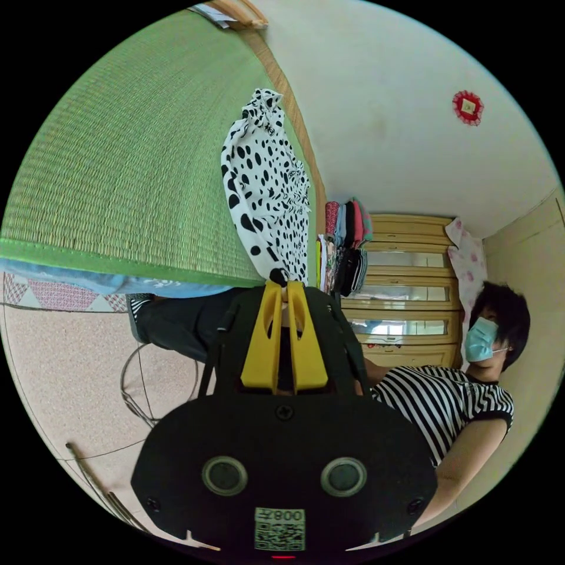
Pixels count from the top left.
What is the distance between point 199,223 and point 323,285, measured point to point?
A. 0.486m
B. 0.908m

B

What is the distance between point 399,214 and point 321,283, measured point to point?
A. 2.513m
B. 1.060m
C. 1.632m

C

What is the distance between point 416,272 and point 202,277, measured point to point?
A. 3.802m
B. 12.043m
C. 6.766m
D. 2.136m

D

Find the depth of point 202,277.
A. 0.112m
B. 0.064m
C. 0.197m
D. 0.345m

C

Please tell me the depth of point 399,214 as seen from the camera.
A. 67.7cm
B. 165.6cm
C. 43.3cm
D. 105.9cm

B

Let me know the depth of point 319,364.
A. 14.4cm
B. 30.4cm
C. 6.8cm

C

